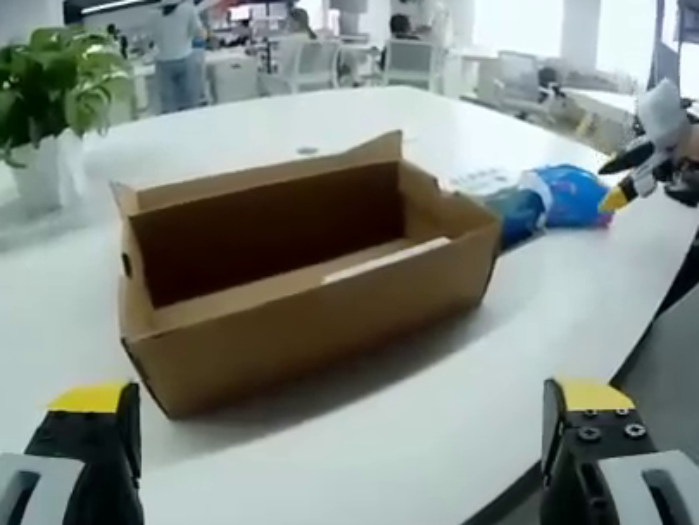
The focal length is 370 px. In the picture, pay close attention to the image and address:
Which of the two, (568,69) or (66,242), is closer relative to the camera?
(66,242)

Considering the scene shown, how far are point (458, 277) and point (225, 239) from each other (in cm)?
21.1

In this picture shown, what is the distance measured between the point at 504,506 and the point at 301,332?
0.18m

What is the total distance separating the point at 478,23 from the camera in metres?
4.63

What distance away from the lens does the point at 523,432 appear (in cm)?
22.3

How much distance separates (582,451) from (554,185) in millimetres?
465

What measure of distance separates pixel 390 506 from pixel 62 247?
0.49 metres

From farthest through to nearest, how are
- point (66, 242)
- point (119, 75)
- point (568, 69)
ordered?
point (568, 69), point (119, 75), point (66, 242)

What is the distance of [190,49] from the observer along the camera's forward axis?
221.8 cm

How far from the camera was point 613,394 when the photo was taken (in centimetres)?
8.5

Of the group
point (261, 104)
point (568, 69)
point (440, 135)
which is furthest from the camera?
point (568, 69)

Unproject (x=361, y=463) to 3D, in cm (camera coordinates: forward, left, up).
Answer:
(21.2, -0.9, -13.1)

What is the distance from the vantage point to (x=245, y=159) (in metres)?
0.63

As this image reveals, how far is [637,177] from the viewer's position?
36.4 cm

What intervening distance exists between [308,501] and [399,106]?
102.3 centimetres

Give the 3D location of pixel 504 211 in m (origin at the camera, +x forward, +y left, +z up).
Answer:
(0.393, -0.180, 0.056)

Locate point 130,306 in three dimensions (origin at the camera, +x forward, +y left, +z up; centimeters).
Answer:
(20.4, 14.0, -3.1)

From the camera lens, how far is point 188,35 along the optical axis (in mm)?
2139

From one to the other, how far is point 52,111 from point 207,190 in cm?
29.1

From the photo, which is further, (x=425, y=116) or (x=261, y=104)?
(x=261, y=104)

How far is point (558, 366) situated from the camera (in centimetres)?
26.8

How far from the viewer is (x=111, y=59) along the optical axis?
474mm

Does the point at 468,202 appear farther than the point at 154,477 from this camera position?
Yes
